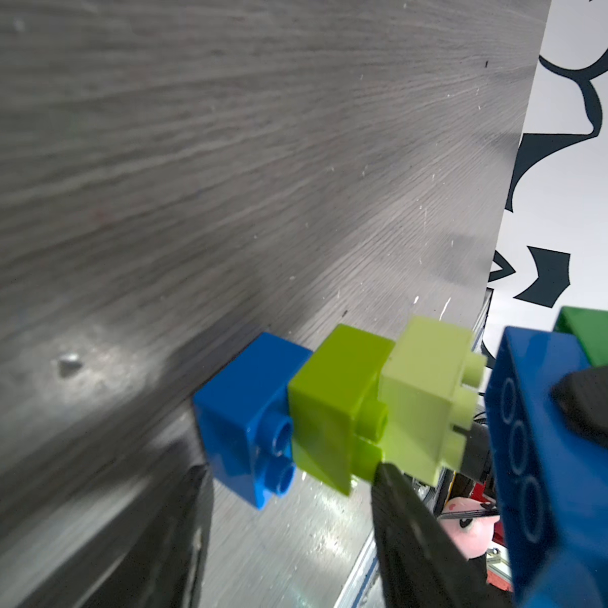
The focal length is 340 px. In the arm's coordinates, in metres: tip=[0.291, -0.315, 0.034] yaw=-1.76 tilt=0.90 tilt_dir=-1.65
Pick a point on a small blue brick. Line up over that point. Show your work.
Small blue brick: pixel (248, 415)
Spot straight below the gripper: (232, 451)
Gap right in the picture: about -0.011 m, ignoring height (the point only appears right of the landing spot because of the viewpoint)
Gap up in the picture: about 0.030 m
Picture right, in the arm's axes = (cos(yaw), sin(yaw)) = (cos(-1.76), sin(-1.76)) = (-0.188, -0.982)
Picture up, in the arm's axes = (-sin(yaw), cos(yaw)) = (0.982, -0.188)
Move = gap right * picture right + gap up * picture up = -0.011 * (-0.188, -0.982) + 0.030 * (0.982, -0.188) = (0.032, 0.005) m
Target = tip + move = (0.291, -0.315) + (0.032, 0.005) = (0.323, -0.310) m
Length of the move = sqrt(0.032^2 + 0.005^2) = 0.032 m
Lined up before moving (within 0.02 m)? 0.032 >= 0.02, so no
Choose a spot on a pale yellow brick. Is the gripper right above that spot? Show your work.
Pale yellow brick: pixel (426, 394)
Spot straight below the gripper: (232, 451)
Gap right in the picture: about 0.018 m
Gap up in the picture: about 0.031 m
Picture right, in the arm's axes = (cos(yaw), sin(yaw)) = (cos(-1.76), sin(-1.76)) = (-0.188, -0.982)
Picture up, in the arm's axes = (-sin(yaw), cos(yaw)) = (0.982, -0.188)
Move = gap right * picture right + gap up * picture up = 0.018 * (-0.188, -0.982) + 0.031 * (0.982, -0.188) = (0.027, -0.024) m
Target = tip + move = (0.291, -0.315) + (0.027, -0.024) = (0.318, -0.339) m
Length of the move = sqrt(0.027^2 + (-0.024)^2) = 0.036 m
Lined up (within 0.02 m)? 0.036 >= 0.02, so no
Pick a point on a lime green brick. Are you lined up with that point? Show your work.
Lime green brick: pixel (331, 400)
Spot straight below the gripper: (232, 451)
Gap right in the picture: about 0.002 m
Gap up in the picture: about 0.032 m
Picture right, in the arm's axes = (cos(yaw), sin(yaw)) = (cos(-1.76), sin(-1.76)) = (-0.188, -0.982)
Picture up, in the arm's axes = (-sin(yaw), cos(yaw)) = (0.982, -0.188)
Move = gap right * picture right + gap up * picture up = 0.002 * (-0.188, -0.982) + 0.032 * (0.982, -0.188) = (0.031, -0.008) m
Target = tip + move = (0.291, -0.315) + (0.031, -0.008) = (0.322, -0.323) m
Length of the move = sqrt(0.031^2 + (-0.008)^2) = 0.032 m
Lined up (within 0.02 m)? 0.032 >= 0.02, so no
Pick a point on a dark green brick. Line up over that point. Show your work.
Dark green brick: pixel (605, 335)
Spot straight below the gripper: (232, 451)
Gap right in the picture: about 0.064 m
Gap up in the picture: about 0.037 m
Picture right, in the arm's axes = (cos(yaw), sin(yaw)) = (cos(-1.76), sin(-1.76)) = (-0.188, -0.982)
Picture up, in the arm's axes = (-sin(yaw), cos(yaw)) = (0.982, -0.188)
Move = gap right * picture right + gap up * picture up = 0.064 * (-0.188, -0.982) + 0.037 * (0.982, -0.188) = (0.024, -0.070) m
Target = tip + move = (0.291, -0.315) + (0.024, -0.070) = (0.315, -0.385) m
Length of the move = sqrt(0.024^2 + (-0.070)^2) = 0.074 m
Lined up before moving (within 0.02 m)? 0.074 >= 0.02, so no
